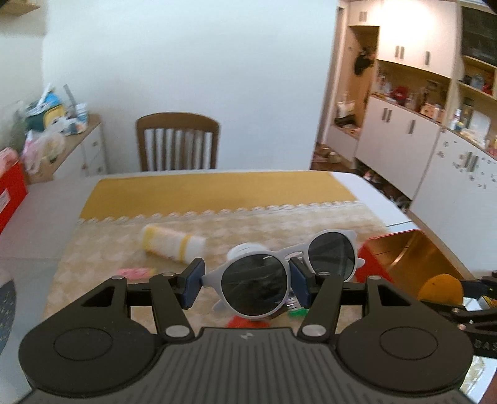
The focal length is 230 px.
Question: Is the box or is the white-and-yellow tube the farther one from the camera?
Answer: the box

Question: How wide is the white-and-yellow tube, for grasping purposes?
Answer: about 46 mm

